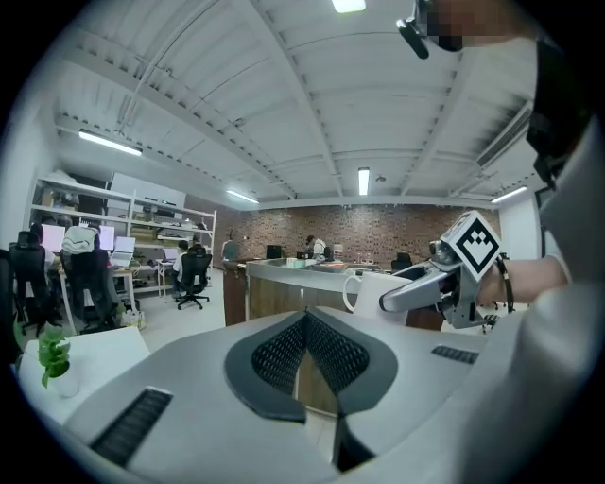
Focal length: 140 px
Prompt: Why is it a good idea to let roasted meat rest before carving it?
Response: Resting helps the meat hold on to its juices, so less liquid runs out when it is cut.

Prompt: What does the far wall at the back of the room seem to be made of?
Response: Reddish-brown brick

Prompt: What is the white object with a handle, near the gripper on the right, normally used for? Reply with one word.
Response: Drinking

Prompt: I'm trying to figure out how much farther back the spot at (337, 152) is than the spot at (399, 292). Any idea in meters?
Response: 2.18

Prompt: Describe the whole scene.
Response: This is a wide, fisheye view of an open office or workshop with a white ceiling and strip lights. A gripper with dark textured pads fills the foreground, and on the right a person's arm is beside another gripping device near a white mug. Behind them are desks with screens, office chairs, shelves and a few people, and a small green plant sits on a white table at the left.

